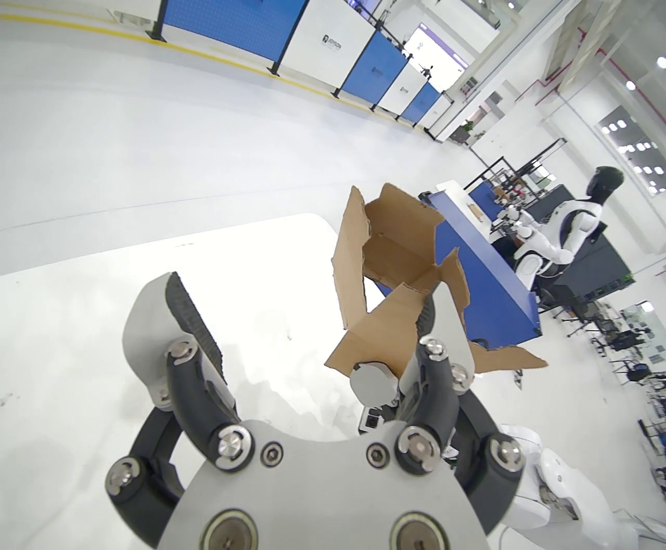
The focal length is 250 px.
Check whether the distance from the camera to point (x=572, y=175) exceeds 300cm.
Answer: Yes
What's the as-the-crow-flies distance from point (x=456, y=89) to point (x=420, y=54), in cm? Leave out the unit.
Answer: 121
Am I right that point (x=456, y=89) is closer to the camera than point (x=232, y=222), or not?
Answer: No
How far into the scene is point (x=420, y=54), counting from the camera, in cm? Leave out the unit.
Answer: 473
